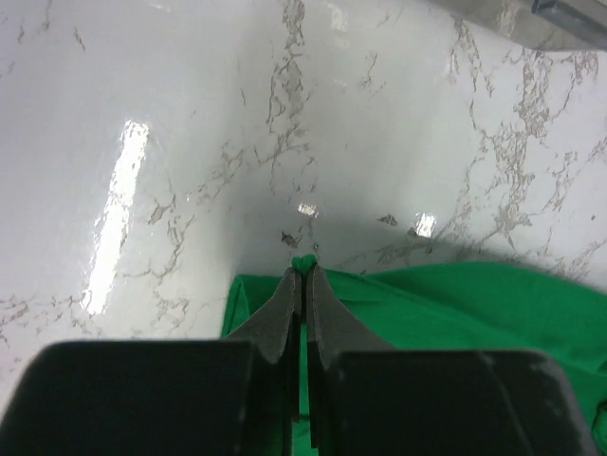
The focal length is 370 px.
Of the point at x=102, y=186 and the point at x=579, y=372, which sits deeper in the scene?

The point at x=579, y=372

distance camera the point at x=538, y=140
A rough figure will do. Don't use digits.

Twenty-four centimetres

In this picture, how far from the camera is the point at x=503, y=37? A rough figure will do. Don't use digits.

Twenty-two centimetres

Which one's further back, the point at x=405, y=100 or the point at x=148, y=23?

The point at x=405, y=100

What's the camera depth reading for the point at x=152, y=199? A rough figure will do. Don't use digits.

Nineteen centimetres

